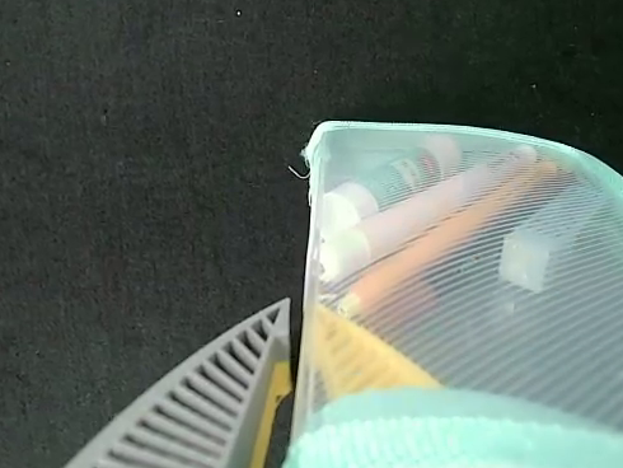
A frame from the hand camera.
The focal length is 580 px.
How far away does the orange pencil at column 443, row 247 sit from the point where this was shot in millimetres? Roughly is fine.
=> 204 mm
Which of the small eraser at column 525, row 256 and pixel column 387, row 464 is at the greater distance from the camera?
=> the small eraser at column 525, row 256
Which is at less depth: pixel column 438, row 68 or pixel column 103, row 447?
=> pixel column 103, row 447
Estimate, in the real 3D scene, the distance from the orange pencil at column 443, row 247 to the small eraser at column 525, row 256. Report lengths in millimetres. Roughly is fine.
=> 30 mm
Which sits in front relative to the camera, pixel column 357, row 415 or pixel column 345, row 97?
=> pixel column 357, row 415
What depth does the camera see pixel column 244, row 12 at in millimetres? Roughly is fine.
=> 228 mm
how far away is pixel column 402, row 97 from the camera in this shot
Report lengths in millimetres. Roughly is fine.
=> 233 mm
